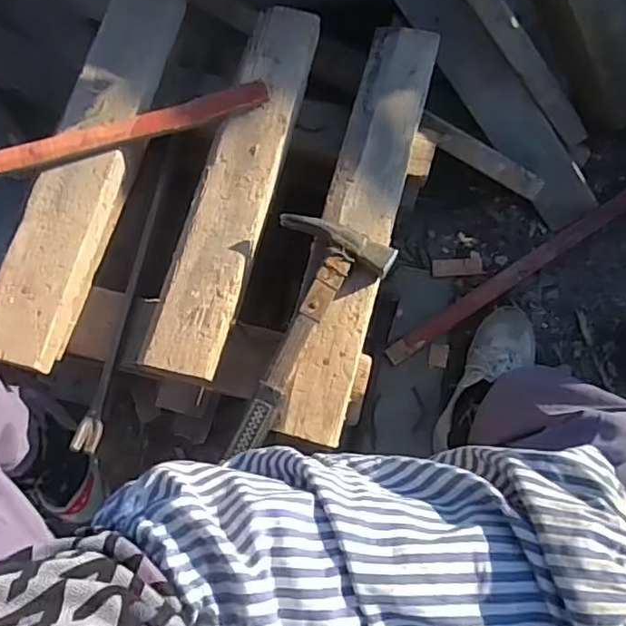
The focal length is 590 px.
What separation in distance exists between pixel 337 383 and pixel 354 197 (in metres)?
0.222

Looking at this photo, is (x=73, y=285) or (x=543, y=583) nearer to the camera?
(x=543, y=583)

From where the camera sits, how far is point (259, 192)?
0.705 metres

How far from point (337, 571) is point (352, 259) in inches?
17.33

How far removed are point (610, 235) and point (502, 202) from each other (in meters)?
0.184

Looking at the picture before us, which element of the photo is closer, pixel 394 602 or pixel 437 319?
pixel 394 602

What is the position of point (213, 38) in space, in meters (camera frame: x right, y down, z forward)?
(-0.140, -0.387, 0.818)

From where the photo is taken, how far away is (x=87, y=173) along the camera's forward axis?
0.706m

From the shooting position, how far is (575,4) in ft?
2.592

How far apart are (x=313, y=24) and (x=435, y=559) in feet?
2.254

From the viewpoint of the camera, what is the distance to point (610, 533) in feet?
0.788

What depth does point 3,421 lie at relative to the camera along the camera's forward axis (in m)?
0.656

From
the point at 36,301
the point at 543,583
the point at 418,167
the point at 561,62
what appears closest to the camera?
the point at 543,583

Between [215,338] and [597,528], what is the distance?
492 mm

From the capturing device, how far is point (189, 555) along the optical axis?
0.249m

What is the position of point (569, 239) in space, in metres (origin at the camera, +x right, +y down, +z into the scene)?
(0.422, -0.122, 0.955)

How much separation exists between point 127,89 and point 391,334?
0.532m

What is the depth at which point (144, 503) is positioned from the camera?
0.276 metres

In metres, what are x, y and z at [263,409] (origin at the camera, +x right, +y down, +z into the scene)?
(-0.052, 0.102, 0.629)

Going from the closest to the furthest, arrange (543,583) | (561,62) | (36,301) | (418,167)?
(543,583) < (36,301) < (418,167) < (561,62)

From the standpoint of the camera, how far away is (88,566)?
0.234 m

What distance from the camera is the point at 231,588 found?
0.245 m

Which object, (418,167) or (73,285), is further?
(418,167)
